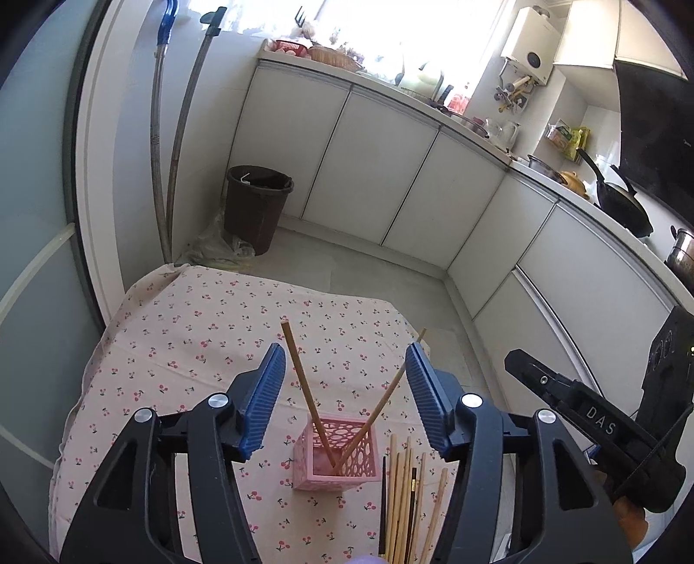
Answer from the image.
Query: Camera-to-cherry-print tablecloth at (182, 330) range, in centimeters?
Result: about 36.9 cm
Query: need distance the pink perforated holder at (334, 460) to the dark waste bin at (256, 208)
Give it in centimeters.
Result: about 81.0 cm
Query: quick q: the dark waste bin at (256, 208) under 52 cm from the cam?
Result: no
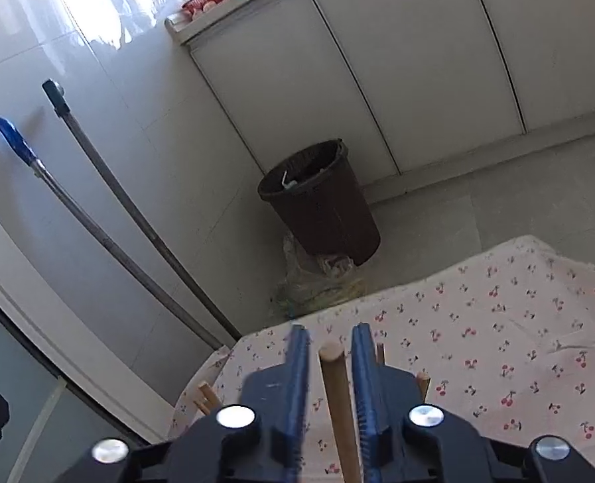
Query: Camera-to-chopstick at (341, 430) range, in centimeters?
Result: about 12.5 cm
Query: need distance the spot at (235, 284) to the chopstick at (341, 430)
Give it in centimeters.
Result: about 91.1 cm
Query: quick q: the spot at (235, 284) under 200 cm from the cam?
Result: yes
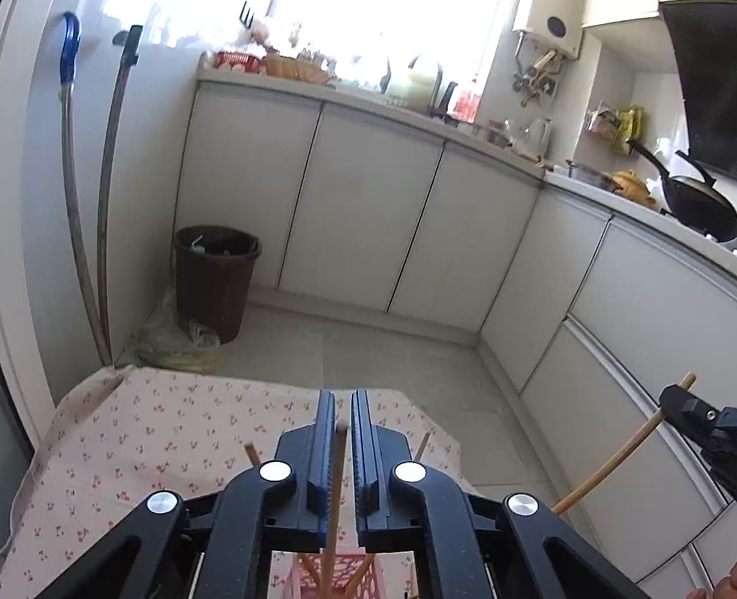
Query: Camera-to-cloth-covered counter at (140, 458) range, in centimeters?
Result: about 35.1 cm
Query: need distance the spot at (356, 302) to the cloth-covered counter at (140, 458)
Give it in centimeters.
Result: about 99.3 cm
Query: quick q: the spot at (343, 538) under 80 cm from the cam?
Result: yes
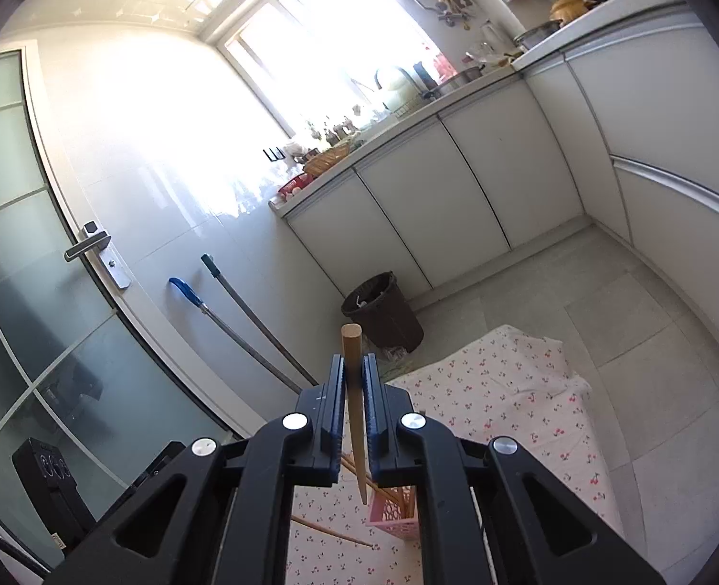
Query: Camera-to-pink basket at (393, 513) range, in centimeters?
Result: about 34.8 cm
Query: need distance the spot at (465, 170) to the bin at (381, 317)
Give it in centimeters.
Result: about 65.7 cm
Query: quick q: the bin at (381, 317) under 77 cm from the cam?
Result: no
